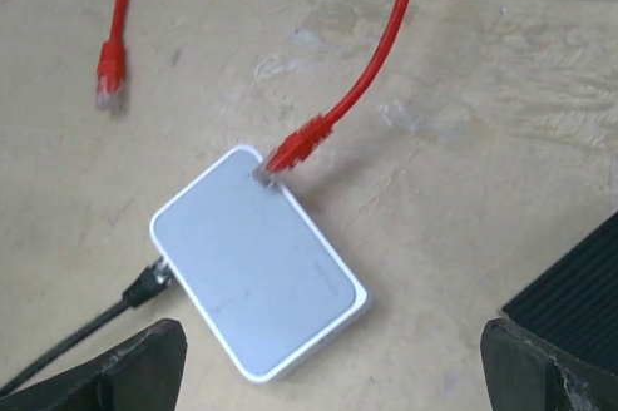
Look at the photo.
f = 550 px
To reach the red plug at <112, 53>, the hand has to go left.
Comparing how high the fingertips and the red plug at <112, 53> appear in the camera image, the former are lower.
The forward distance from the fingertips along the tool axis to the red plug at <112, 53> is 9.0 inches.
